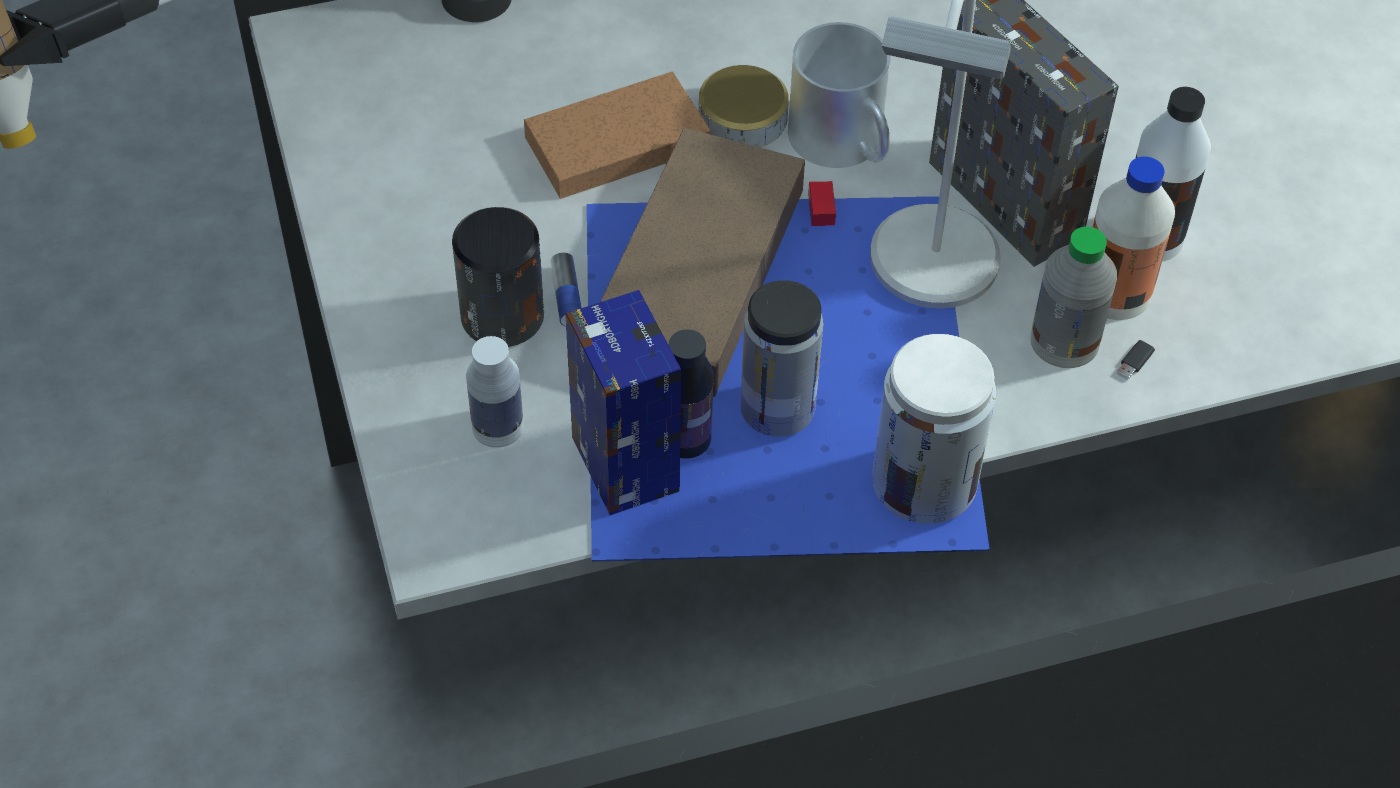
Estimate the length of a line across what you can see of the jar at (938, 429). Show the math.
Actual span ≈ 8.5 cm
Edges: (880, 418), (986, 439)
Span in the image = √((986 − 880)² + (439 − 418)²) = 108 px
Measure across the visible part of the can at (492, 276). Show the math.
Actual span ≈ 7.2 cm
Edges: (456, 279), (541, 274)
Span in the image = √((541 − 456)² + (279 − 274)²) = 85 px
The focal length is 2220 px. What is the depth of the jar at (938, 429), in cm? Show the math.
Distance from the camera = focal length × actual span ÷ span in the image = 2220 × 8.5 ÷ 108 = 174.7 cm
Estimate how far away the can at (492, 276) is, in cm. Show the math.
Distance from the camera = focal length × actual span ÷ span in the image = 2220 × 7.2 ÷ 85 = 188.0 cm
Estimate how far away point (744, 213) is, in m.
1.983
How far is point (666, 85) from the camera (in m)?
2.106
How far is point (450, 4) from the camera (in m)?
2.178
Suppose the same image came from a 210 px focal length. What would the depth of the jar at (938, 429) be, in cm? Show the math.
Distance from the camera = focal length × actual span ÷ span in the image = 210 × 8.5 ÷ 108 = 16.5 cm
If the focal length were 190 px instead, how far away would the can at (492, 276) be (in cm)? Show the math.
Distance from the camera = focal length × actual span ÷ span in the image = 190 × 7.2 ÷ 85 = 16.1 cm
